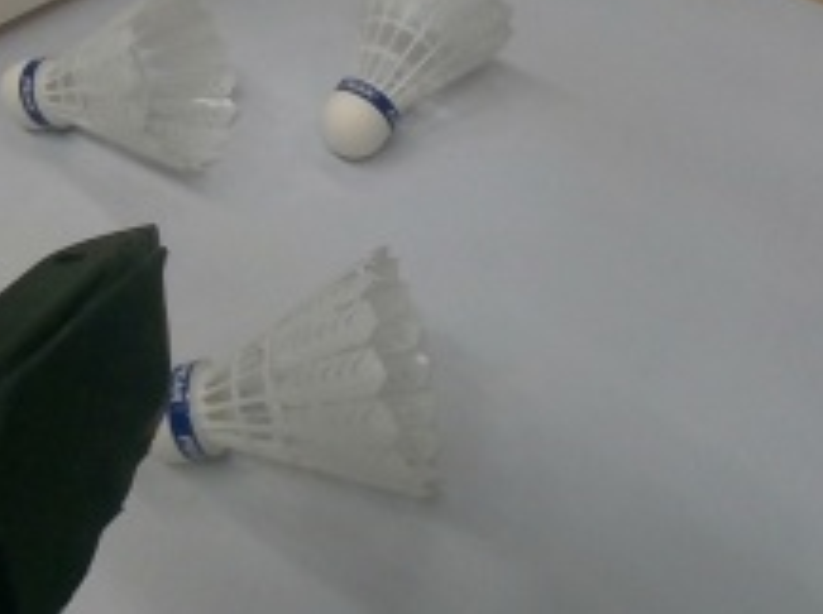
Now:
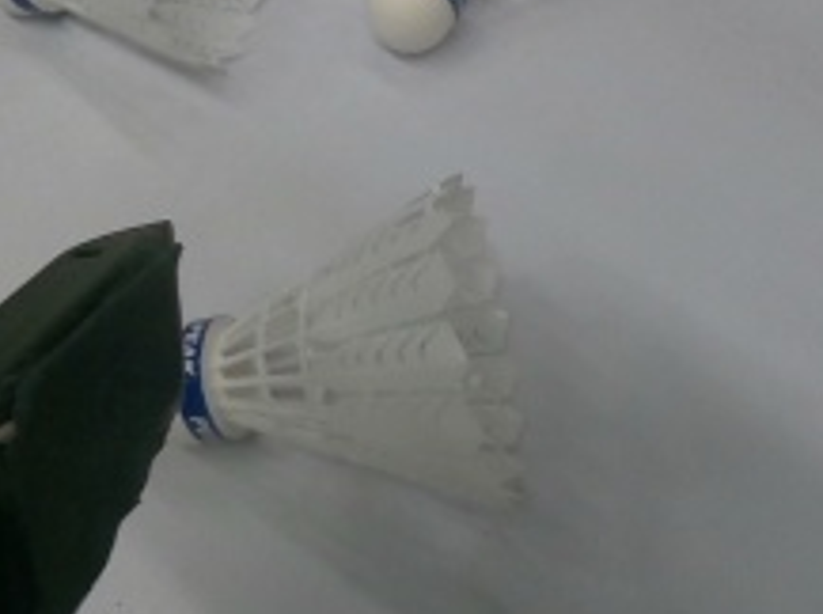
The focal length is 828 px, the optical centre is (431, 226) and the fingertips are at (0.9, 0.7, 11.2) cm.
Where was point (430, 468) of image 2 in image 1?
[363, 462]
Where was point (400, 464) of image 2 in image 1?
[340, 461]
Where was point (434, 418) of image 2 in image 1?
[364, 419]
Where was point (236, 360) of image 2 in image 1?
[215, 390]
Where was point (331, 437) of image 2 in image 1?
[288, 444]
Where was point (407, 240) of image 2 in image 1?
[344, 293]
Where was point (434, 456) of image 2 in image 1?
[365, 452]
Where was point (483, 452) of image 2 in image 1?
[406, 458]
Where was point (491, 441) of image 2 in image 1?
[414, 457]
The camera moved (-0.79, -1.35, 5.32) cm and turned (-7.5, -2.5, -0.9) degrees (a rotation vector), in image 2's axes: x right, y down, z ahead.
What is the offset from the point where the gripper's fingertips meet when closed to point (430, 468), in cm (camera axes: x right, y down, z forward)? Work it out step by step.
Same point in image 1: (363, 462)
Lens distortion: small
Without the rotation = (363, 462) rotated by (7.5, 2.5, 0.9) degrees = (398, 347)
Parallax in y = 347 - 468 = -121 px
Pixels from centre = 347 - 226 = 121 px
Depth = (focal length × move down - pixels from centre × move ahead) / parallax = (828 × (-1.35) - 121 × 5.32) / (-121) = (-1117.8 - 643.72) / (-121) = -1761.52 / (-121) = 14.6 cm
Right of the camera = (x - centre x) × depth / focal length = (430 - 431) × 14.6 / 828 = 0.0 cm
Down from the camera = (y - centre y) × depth / focal length = (468 - 226) × 14.6 / 828 = 4.3 cm
From the fingertips = (right, down, depth) - fingertips = (0.0, 4.3, 14.6) - (0.9, 0.7, 11.2) = (-0.9, 3.6, 3.4) cm
Between the fingers? no
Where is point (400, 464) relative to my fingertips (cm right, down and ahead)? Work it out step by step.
Same point in image 1: (340, 461)
Lens distortion: small
Without the rotation = (340, 461) rotated by (7.5, 2.5, 0.9) degrees = (376, 346)
Parallax in y = 346 - 464 = -118 px
Pixels from centre = 346 - 226 = 120 px
Depth = (focal length × move down - pixels from centre × move ahead) / parallax = (828 × (-1.35) - 120 × 5.32) / (-118) = (-1117.8 - 638.4) / (-118) = -1756.2 / (-118) = 14.9 cm
Right of the camera = (x - centre x) × depth / focal length = (400 - 431) × 14.9 / 828 = -0.6 cm
Down from the camera = (y - centre y) × depth / focal length = (464 - 226) × 14.9 / 828 = 4.3 cm
From the fingertips = (right, down, depth) - fingertips = (-0.6, 4.3, 14.9) - (0.9, 0.7, 11.2) = (-1.5, 3.6, 3.7) cm
Between the fingers? no
